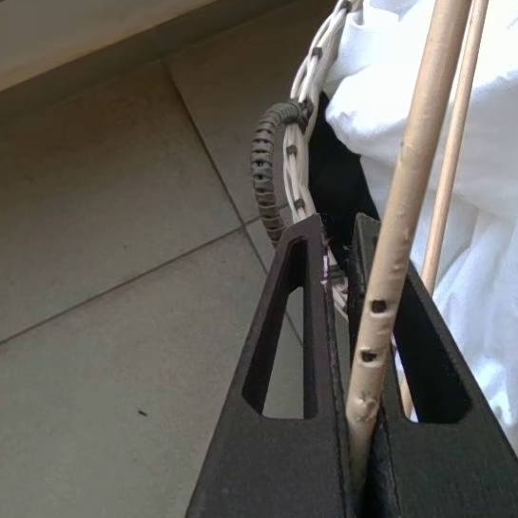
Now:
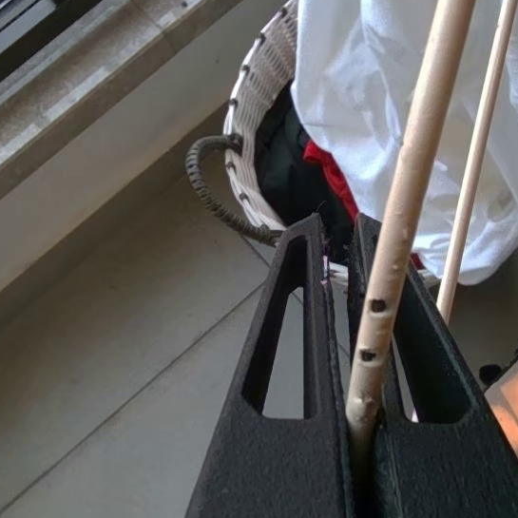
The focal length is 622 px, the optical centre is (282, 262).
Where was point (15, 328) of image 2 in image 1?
out of view
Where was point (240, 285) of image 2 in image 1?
[198, 229]
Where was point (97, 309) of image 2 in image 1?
[3, 204]
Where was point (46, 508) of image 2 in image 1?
out of view
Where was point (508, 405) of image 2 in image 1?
out of view
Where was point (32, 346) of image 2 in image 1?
out of view
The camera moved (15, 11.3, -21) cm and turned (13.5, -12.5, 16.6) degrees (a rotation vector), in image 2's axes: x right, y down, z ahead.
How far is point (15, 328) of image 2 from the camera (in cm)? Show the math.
Same point in image 1: out of view, so can't triangulate
Estimated depth ≈ 103.6 cm
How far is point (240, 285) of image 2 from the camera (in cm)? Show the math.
Same point in image 1: (198, 229)
Lens distortion: small
Without the rotation = (198, 229) rotated by (-13.5, 12.5, -16.6) degrees = (348, 381)
Parallax in x = 348 - 240 = 108 px
Pixels from centre = 348 - 282 = 66 px
Depth = (focal length * move right - pixels from centre * move ahead) / parallax = (622 * 15 - 66 * (-21)) / 108 = (9330 - (-1386)) / 108 = 10716 / 108 = 99.2 cm
